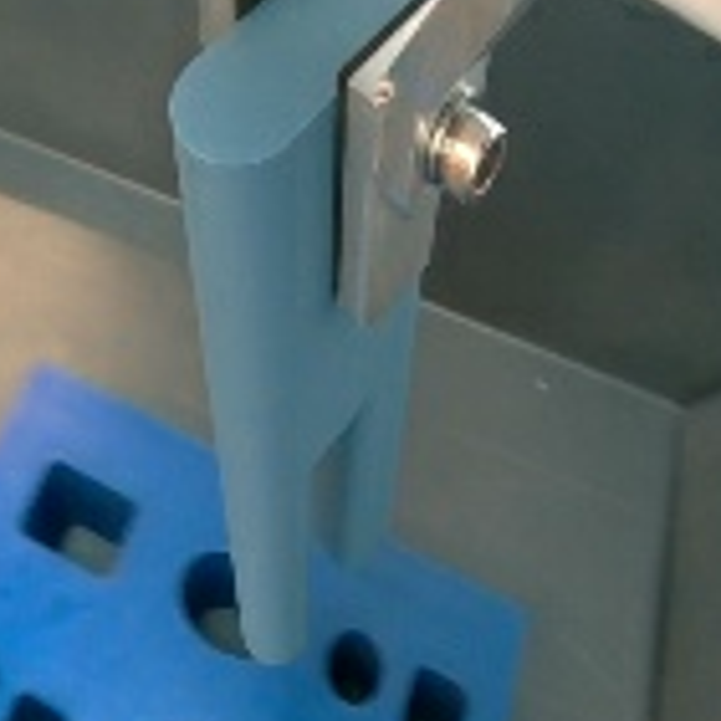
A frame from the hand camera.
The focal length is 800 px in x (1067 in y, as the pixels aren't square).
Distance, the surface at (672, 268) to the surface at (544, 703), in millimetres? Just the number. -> 168
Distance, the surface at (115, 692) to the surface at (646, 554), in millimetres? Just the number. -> 257
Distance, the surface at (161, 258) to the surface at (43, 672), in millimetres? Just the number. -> 202
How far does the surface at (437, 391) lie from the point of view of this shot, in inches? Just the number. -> 16.8
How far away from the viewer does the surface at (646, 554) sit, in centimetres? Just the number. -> 40.2
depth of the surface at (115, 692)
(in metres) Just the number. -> 0.293
